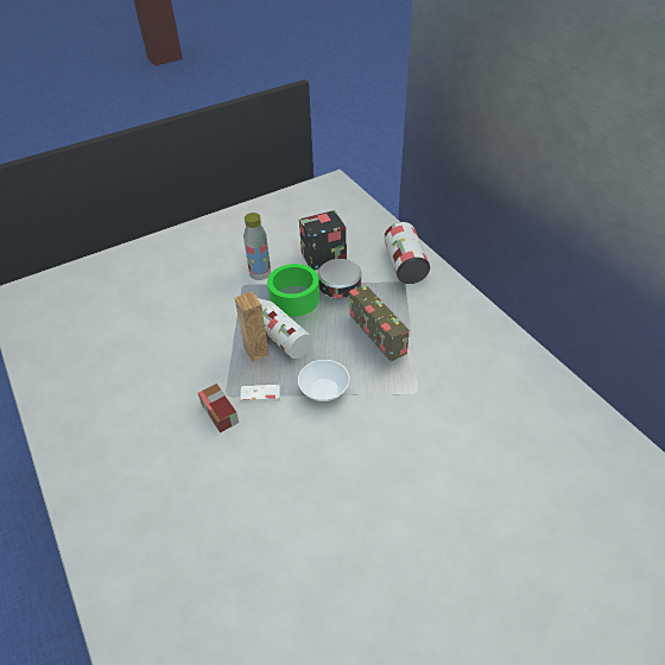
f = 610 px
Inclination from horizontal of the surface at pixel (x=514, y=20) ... 90 deg
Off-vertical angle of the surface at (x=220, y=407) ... 90 deg
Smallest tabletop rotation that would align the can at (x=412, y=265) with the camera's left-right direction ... 81 deg
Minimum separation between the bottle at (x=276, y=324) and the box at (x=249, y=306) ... 0.009 m
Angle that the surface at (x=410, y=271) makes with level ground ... 90 deg
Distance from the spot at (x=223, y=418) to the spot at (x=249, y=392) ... 0.076 m
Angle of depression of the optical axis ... 46 deg
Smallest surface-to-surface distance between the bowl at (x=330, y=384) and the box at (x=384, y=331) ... 0.086 m
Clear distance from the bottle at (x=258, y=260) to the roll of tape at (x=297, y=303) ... 0.037 m
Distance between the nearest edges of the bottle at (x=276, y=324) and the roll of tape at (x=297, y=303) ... 0.009 m
